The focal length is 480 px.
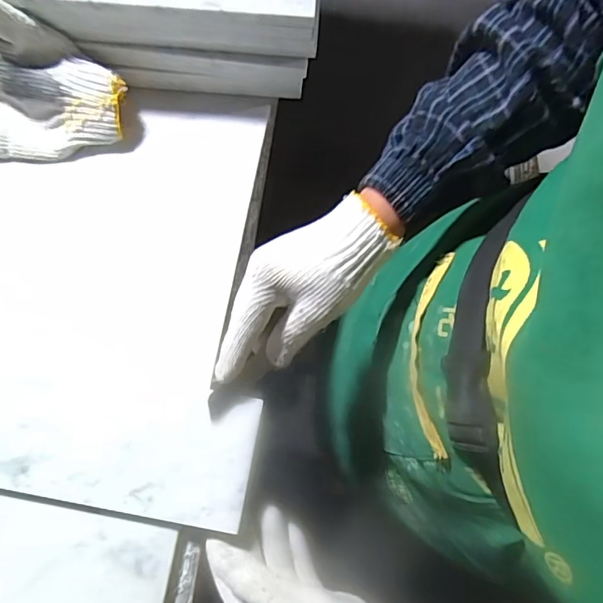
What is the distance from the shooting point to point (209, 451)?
13.95 inches

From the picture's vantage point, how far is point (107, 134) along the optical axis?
0.421 m

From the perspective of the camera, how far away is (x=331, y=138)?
157.9cm

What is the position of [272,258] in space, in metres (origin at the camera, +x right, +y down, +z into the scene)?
(-0.023, -0.028, 0.341)

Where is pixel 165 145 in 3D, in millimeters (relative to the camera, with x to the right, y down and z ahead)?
(-127, -138, 447)

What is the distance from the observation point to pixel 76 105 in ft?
1.354

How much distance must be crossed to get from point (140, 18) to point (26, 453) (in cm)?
34.9

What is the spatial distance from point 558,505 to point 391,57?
149.3cm

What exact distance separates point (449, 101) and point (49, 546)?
41.7 cm

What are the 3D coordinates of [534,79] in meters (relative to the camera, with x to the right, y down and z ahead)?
(0.128, -0.121, 0.296)

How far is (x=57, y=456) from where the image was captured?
34.2 cm

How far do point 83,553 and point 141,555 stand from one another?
4.3 cm

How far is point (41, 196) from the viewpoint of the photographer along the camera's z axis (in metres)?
0.417

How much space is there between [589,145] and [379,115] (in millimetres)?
1451

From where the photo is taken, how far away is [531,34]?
12.08 inches

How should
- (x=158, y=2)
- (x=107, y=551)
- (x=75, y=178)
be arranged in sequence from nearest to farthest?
(x=107, y=551) < (x=158, y=2) < (x=75, y=178)

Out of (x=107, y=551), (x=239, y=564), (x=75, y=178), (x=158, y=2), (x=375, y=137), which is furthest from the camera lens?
(x=375, y=137)

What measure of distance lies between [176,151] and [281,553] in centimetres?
35.9

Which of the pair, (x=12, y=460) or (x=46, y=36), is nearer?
(x=12, y=460)

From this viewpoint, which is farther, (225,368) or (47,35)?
(47,35)

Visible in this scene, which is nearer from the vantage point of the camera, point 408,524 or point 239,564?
point 239,564

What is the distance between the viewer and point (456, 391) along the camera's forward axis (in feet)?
0.972

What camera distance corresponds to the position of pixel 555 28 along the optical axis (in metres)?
0.297
